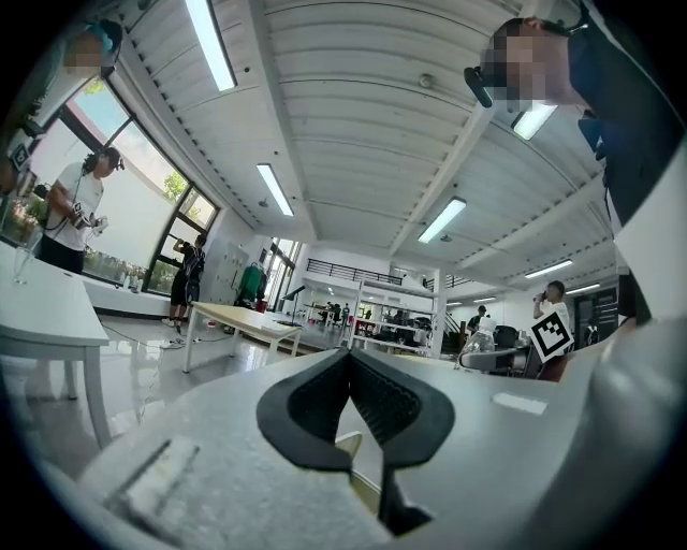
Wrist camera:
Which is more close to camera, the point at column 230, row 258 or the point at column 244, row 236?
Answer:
The point at column 230, row 258
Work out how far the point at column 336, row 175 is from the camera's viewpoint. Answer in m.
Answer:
~2.13 meters
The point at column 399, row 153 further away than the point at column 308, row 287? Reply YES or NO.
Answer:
NO
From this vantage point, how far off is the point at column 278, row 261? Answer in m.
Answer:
~5.01 meters
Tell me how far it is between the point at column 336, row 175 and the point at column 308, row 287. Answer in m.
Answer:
~4.02 meters
